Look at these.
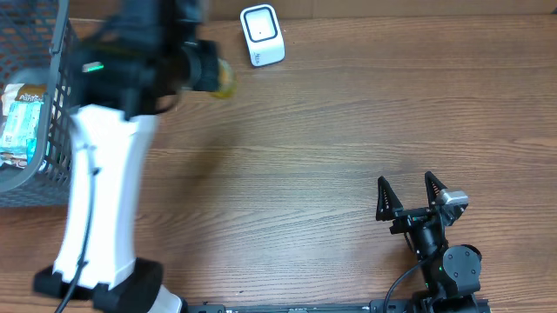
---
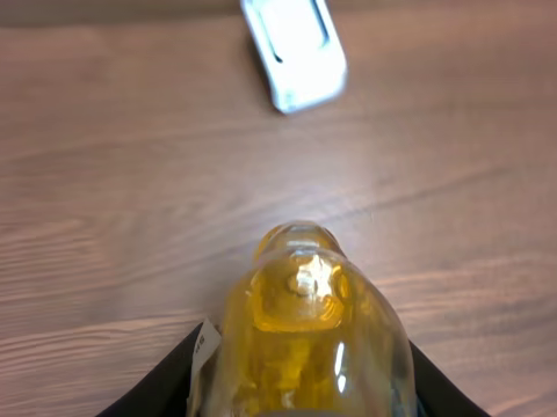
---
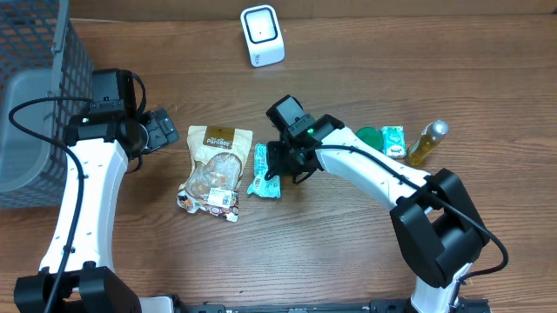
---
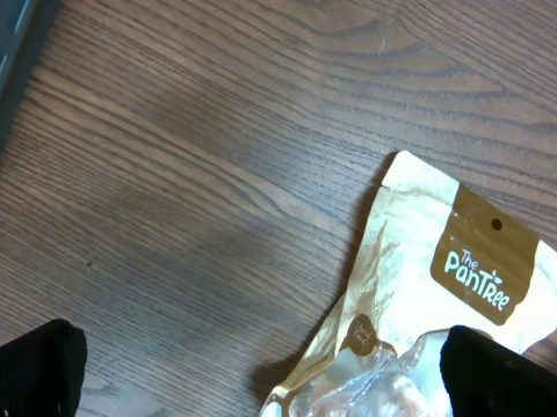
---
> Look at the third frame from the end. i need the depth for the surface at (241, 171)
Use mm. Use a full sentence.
Relative to the camera, the surface at (241, 171) sits at a depth of 468 mm.
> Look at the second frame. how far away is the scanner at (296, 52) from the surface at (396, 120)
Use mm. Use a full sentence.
A string stretched from the surface at (396, 120) to the scanner at (296, 52) would measure 163 mm.
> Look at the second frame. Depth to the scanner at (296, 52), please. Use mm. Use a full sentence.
The estimated depth of the scanner at (296, 52) from the camera is 423 mm.
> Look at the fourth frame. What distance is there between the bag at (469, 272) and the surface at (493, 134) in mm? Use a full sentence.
The direct distance between the bag at (469, 272) and the surface at (493, 134) works out to 93 mm.
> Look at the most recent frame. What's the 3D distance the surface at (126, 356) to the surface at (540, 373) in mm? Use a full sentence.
The distance of the surface at (126, 356) from the surface at (540, 373) is about 231 mm.
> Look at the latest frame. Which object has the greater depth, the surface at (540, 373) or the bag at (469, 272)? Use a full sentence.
Between the bag at (469, 272) and the surface at (540, 373), the one that lies farther from the camera is the bag at (469, 272).
